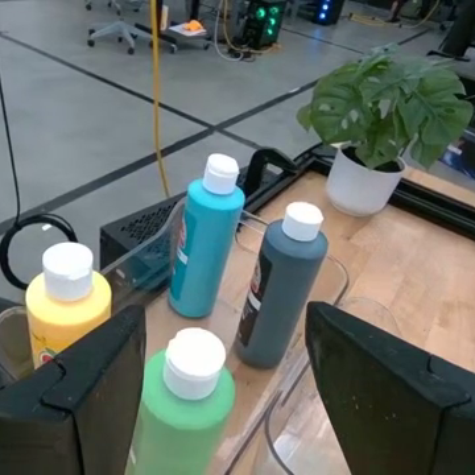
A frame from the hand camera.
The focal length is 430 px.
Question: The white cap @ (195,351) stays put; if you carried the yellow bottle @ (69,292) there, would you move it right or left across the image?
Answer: right

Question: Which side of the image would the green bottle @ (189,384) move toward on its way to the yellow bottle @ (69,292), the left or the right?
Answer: left

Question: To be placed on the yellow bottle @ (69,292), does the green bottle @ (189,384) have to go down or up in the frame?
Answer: up

